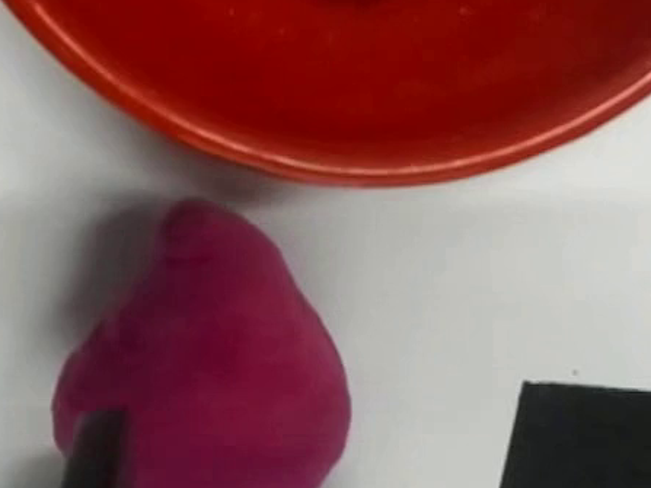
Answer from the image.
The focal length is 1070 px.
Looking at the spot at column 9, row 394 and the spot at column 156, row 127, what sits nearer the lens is the spot at column 156, row 127.
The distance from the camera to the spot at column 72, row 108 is twenty-three centimetres.
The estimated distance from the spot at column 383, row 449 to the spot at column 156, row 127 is twelve centimetres.
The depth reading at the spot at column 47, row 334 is twenty-four centimetres.
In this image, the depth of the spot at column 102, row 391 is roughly twenty-one centimetres.
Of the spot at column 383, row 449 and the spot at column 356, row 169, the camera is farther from the spot at column 383, row 449.
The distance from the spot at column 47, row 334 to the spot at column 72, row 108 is five centimetres.
